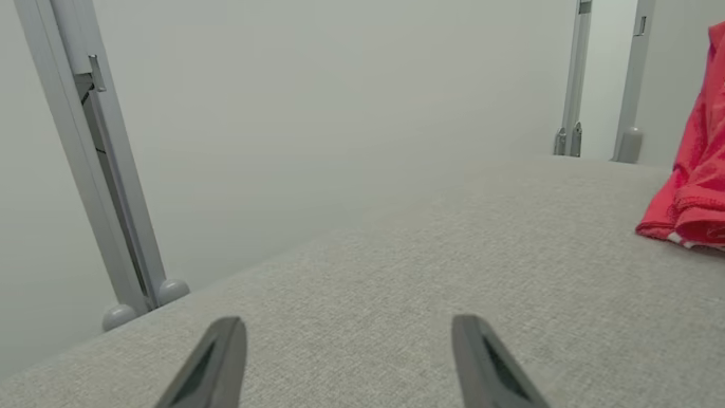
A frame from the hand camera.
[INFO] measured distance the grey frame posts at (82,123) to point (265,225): 0.267 m
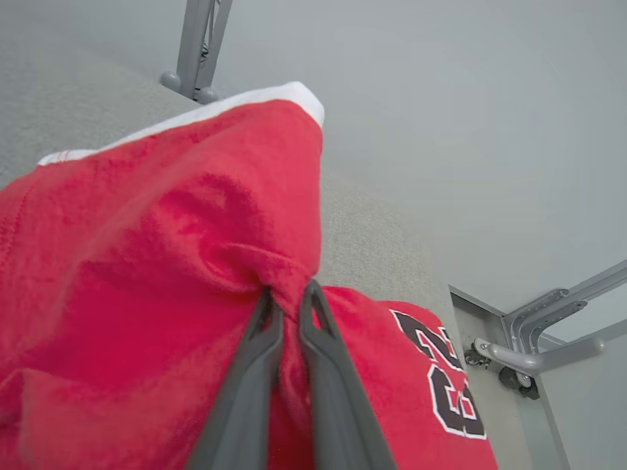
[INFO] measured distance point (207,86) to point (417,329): 0.602 m
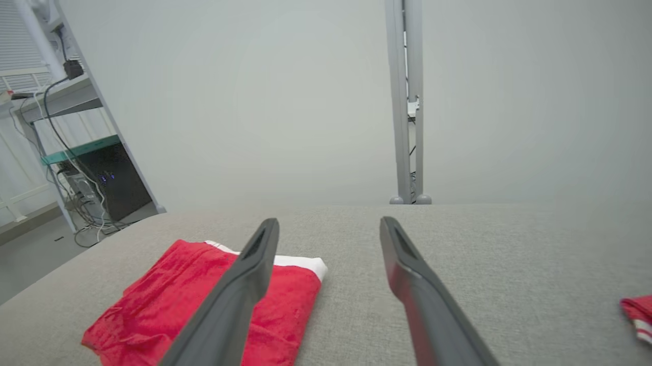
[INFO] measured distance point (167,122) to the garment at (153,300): 0.811 m
